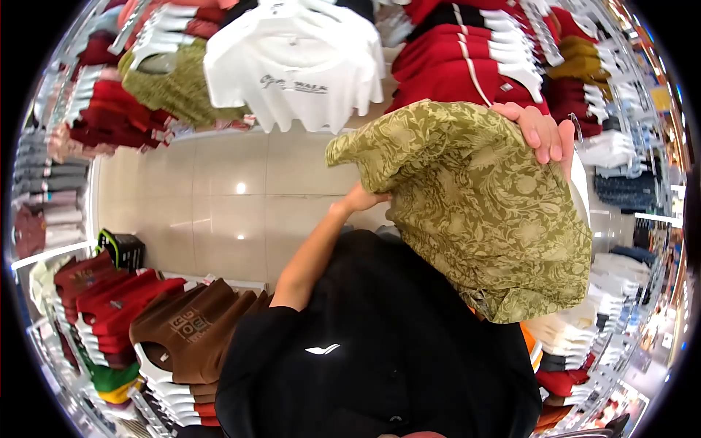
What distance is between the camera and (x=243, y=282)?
138.1 centimetres

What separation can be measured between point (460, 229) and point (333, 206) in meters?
0.33

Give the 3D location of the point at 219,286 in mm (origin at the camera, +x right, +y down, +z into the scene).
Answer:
(-664, 307, 918)

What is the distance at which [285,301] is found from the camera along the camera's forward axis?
0.36 metres

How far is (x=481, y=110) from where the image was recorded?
14.3cm

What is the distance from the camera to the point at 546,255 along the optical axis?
207 mm

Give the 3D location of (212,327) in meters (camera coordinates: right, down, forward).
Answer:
(-0.528, 0.382, 0.638)

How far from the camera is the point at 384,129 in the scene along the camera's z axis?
0.19m

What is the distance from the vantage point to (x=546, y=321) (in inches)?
27.32

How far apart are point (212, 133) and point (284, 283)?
1478 millimetres

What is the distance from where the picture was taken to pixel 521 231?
19.7cm

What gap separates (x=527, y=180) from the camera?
0.550ft

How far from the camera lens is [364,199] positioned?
53.6cm

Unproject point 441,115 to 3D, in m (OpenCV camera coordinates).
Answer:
(0.062, -0.078, 0.145)
